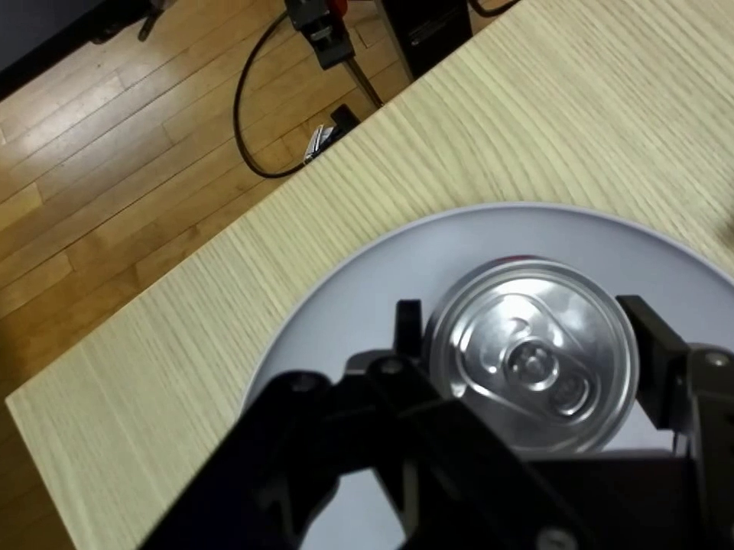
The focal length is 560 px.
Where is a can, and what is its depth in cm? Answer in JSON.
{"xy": [532, 356], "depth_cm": 15.6}
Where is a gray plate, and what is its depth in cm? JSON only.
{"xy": [417, 260], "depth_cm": 27.0}
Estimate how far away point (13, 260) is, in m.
1.32
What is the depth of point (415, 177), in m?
0.28
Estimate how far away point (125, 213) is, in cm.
128.0
